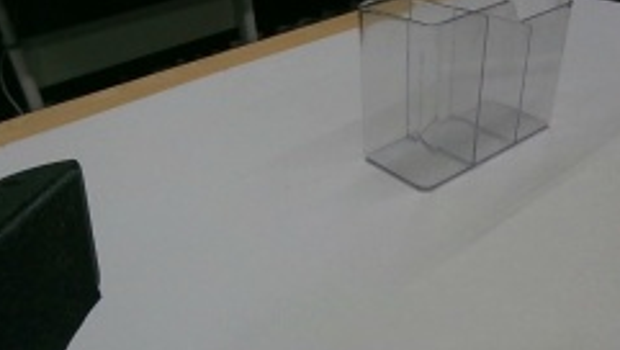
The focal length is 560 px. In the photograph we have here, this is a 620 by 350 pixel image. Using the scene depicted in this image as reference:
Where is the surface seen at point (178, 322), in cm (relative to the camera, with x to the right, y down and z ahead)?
(-6.4, 7.2, 26.9)

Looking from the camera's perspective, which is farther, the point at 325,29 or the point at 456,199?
the point at 325,29

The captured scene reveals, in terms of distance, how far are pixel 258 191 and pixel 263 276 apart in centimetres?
8.3

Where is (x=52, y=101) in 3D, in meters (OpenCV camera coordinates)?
(-0.840, -0.238, 1.854)

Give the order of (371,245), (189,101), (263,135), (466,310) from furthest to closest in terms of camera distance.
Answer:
(189,101) > (263,135) > (371,245) > (466,310)

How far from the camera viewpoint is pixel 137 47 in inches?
74.33

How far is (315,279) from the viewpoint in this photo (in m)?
0.285

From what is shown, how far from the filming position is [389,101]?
13.11 inches

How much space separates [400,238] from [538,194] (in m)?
0.092

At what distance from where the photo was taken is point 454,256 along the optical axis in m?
0.289

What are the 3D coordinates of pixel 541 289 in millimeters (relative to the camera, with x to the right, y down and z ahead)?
(111, 55, 262)

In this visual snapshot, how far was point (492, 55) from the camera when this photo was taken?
1.073 ft

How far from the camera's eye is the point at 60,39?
68.26 inches

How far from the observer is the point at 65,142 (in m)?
0.448

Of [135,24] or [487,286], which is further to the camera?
[135,24]

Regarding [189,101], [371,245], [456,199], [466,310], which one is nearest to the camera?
[466,310]

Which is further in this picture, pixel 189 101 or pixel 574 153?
pixel 189 101

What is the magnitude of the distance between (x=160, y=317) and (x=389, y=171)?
0.556 feet

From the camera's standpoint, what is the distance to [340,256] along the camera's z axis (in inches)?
11.76

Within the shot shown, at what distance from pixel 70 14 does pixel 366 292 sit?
82.47 inches

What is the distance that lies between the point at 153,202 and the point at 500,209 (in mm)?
217

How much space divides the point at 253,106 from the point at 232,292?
220mm

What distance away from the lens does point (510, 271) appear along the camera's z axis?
274 mm
